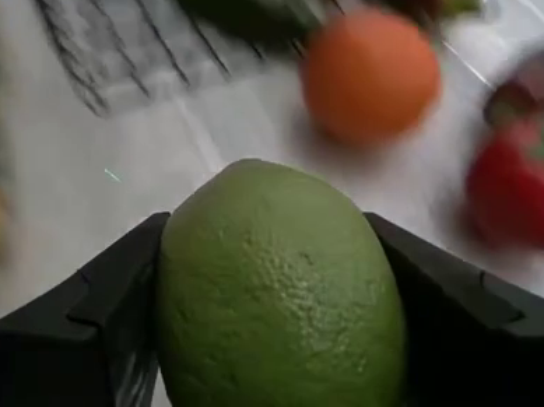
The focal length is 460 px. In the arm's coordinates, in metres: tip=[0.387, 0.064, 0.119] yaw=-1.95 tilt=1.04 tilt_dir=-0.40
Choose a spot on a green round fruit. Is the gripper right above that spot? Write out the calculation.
Green round fruit: pixel (280, 311)
Where the gripper would land: (265, 235)
Error right in the picture: about -0.002 m
Error up in the picture: about -0.027 m
Picture right, in the arm's axes = (cos(yaw), sin(yaw)) = (cos(-1.95), sin(-1.95)) = (-0.370, -0.929)
Picture up, in the arm's axes = (-sin(yaw), cos(yaw)) = (0.929, -0.370)
Move = error right * picture right + error up * picture up = -0.002 * (-0.370, -0.929) + (-0.027) * (0.929, -0.370) = (-0.024, 0.012) m
Goal = tip + move = (0.387, 0.064) + (-0.024, 0.012) = (0.363, 0.076) m
Distance to move = sqrt((-0.024)^2 + 0.012^2) = 0.027 m
Lined up (within 0.02 m)? 0.027 >= 0.02, so no
